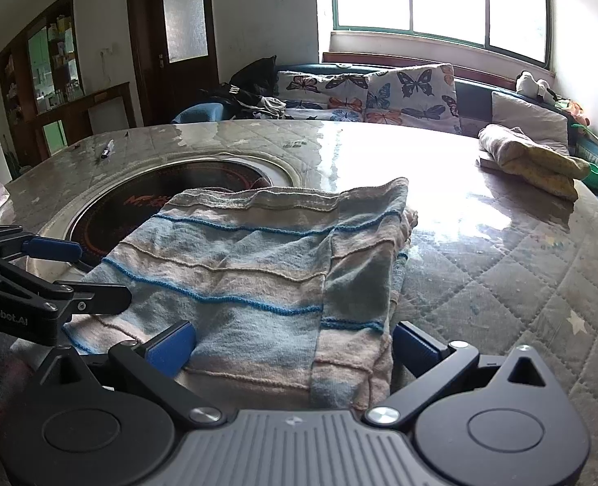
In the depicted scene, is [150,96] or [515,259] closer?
[515,259]

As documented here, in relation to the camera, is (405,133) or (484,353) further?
(405,133)

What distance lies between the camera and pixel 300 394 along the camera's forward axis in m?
0.098

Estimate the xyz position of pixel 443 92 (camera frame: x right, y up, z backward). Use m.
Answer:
(0.863, 0.905, -1.505)

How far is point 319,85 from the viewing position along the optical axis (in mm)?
1678

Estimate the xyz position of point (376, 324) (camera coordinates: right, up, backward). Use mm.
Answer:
(32, -33, -120)

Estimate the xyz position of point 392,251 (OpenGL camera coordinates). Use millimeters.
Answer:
(44, -4, -137)

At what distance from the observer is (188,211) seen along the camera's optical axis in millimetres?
237

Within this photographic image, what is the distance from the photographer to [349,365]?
0.105 meters

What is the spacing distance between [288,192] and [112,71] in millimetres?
2994

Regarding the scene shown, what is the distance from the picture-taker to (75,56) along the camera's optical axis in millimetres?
2036

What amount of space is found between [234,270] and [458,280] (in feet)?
0.480

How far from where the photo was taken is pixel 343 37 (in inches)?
83.53

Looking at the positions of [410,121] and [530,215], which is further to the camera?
[410,121]

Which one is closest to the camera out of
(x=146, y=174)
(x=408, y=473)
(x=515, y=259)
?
(x=408, y=473)

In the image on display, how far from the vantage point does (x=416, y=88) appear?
5.054 ft

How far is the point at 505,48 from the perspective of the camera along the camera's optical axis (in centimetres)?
180.3

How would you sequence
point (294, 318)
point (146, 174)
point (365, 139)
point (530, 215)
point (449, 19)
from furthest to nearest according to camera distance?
point (449, 19), point (365, 139), point (146, 174), point (530, 215), point (294, 318)

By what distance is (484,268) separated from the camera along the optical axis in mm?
194

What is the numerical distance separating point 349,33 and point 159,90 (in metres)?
1.774

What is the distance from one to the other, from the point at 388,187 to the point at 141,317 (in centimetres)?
16.8

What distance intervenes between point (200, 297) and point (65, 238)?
23.0cm

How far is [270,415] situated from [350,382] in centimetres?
5.5
